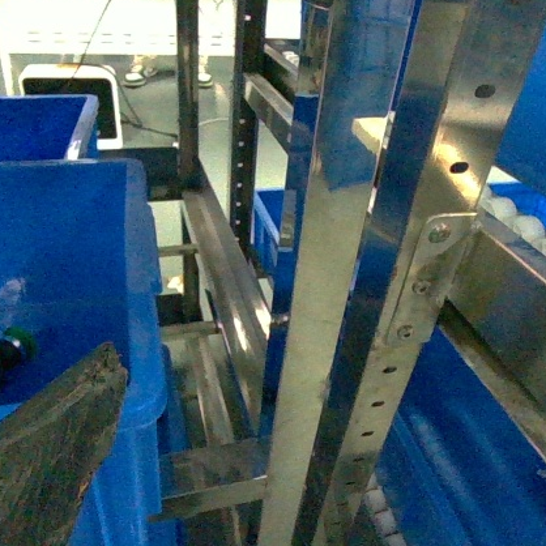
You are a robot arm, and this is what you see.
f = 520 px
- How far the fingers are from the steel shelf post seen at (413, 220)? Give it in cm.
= 25.7
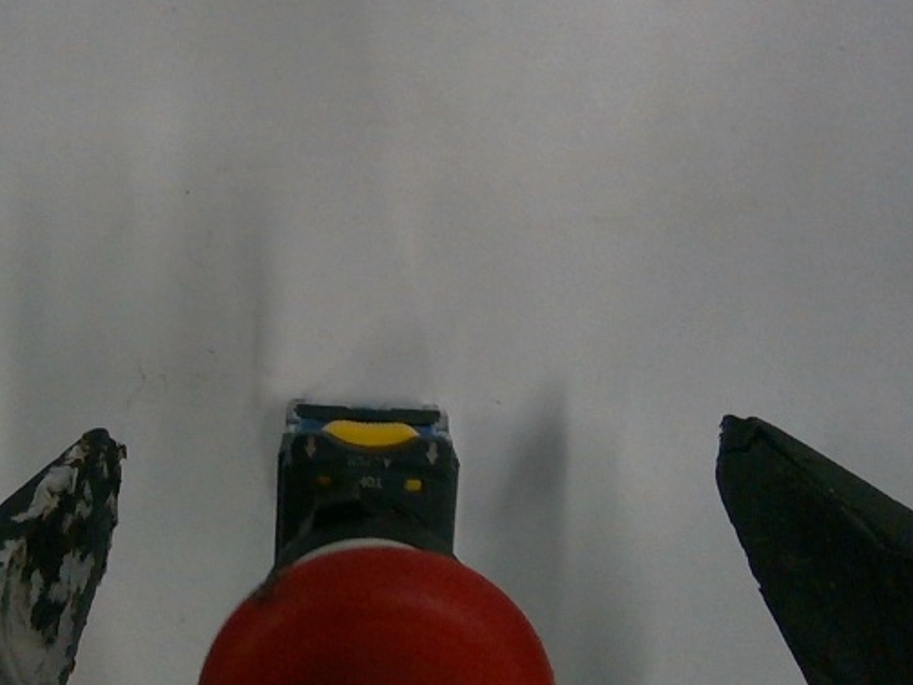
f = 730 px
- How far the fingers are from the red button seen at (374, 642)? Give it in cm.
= 3.3
